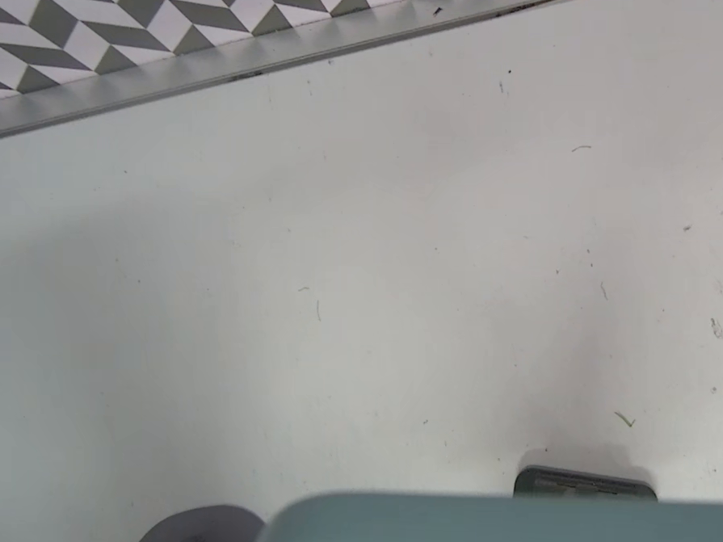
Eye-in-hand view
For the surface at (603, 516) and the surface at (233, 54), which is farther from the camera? The surface at (233, 54)
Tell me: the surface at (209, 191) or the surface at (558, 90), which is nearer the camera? The surface at (558, 90)
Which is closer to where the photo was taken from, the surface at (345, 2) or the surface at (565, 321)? The surface at (565, 321)
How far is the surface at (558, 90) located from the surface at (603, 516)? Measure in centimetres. About 28.0 centimetres
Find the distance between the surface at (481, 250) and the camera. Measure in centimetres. About 28.9 centimetres
